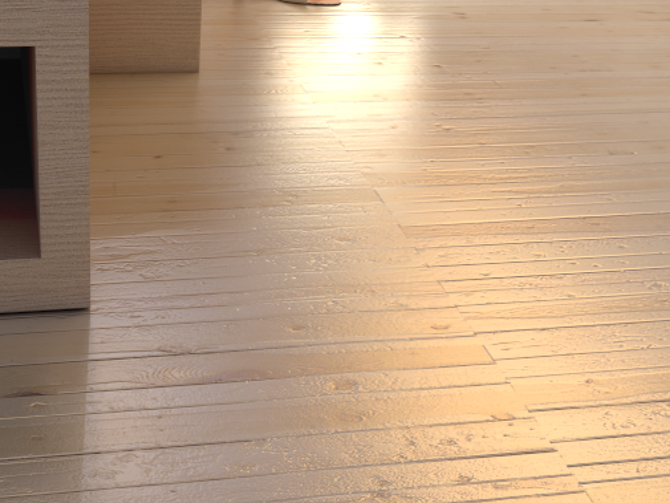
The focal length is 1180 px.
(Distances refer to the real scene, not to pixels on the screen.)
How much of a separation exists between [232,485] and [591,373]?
1.16ft

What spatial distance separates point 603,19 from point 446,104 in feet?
1.91

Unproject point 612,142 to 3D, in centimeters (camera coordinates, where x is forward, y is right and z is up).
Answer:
(155, 36, 14)

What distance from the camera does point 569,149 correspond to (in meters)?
1.52

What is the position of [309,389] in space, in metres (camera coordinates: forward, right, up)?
(0.99, -0.02, -0.11)

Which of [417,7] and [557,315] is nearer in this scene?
[557,315]

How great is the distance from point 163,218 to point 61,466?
16.7 inches

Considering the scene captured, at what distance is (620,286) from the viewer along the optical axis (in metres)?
1.20

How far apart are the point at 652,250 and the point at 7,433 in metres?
0.71

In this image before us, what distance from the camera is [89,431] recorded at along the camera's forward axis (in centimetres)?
91

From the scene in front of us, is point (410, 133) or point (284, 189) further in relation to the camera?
point (410, 133)

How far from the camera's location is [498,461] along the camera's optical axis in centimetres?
92

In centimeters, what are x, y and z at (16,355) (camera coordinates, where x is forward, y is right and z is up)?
(99, -27, -9)

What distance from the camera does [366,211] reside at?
1302 mm

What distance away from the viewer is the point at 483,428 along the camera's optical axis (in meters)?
0.96

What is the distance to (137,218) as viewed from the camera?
124cm

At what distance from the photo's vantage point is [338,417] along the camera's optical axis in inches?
37.6

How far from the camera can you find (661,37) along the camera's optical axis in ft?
6.56

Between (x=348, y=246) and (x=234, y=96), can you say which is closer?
(x=348, y=246)

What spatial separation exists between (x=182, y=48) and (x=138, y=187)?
1.31 ft

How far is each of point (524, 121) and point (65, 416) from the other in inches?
34.4

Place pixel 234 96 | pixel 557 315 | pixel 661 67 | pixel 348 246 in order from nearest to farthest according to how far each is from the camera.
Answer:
pixel 557 315 < pixel 348 246 < pixel 234 96 < pixel 661 67

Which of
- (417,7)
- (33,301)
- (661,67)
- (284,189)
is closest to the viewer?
(33,301)
